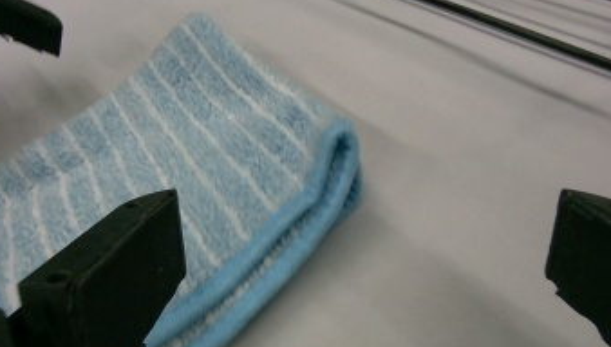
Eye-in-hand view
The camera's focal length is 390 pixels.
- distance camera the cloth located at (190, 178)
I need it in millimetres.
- Approximately 172 mm.
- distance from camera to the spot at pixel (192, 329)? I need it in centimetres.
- It's about 13.5 cm away.
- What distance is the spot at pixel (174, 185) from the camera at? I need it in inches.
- It's 6.8 in away.
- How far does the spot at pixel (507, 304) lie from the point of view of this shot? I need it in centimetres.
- I'd estimate 12.5 cm.
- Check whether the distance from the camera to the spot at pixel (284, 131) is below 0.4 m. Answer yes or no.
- Yes.
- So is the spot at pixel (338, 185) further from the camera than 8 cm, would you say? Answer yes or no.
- Yes.
